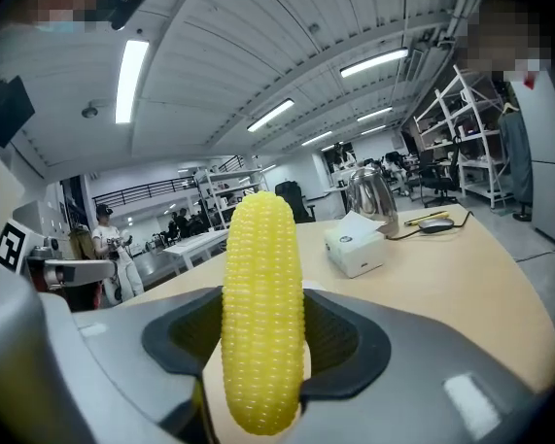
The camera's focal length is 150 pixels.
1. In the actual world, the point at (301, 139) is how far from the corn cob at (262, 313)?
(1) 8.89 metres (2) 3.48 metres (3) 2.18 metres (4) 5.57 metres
4
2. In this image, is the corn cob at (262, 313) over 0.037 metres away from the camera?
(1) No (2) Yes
2
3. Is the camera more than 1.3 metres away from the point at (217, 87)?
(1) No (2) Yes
2
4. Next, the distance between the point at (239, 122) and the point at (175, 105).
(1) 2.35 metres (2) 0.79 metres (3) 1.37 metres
3
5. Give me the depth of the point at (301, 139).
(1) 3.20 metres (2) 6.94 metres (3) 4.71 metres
3
